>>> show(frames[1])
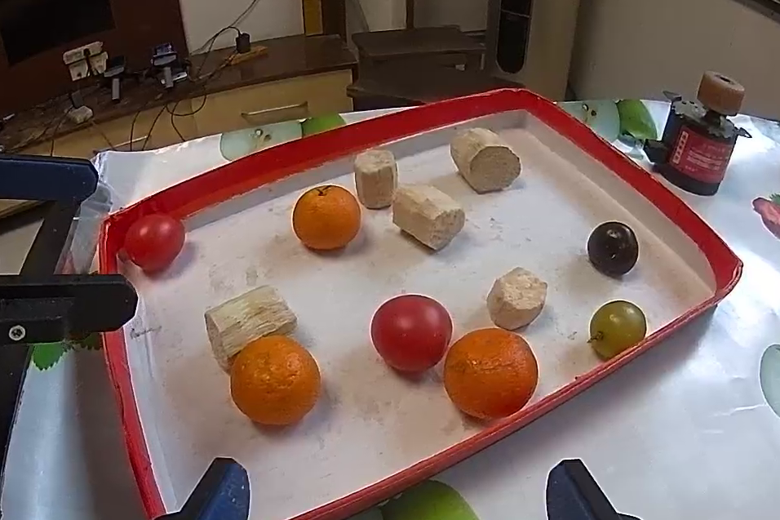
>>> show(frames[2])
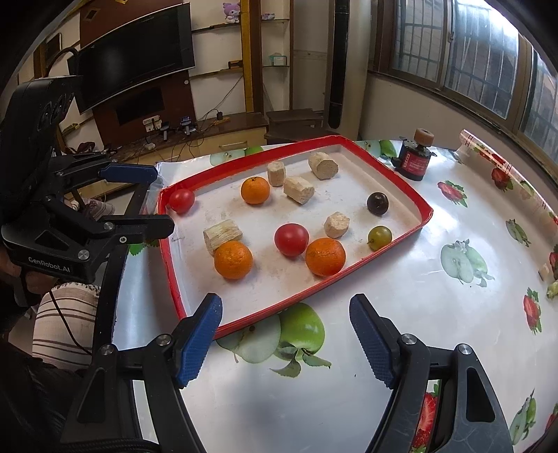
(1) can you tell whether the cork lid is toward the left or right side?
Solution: Right
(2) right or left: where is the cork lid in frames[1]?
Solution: Right
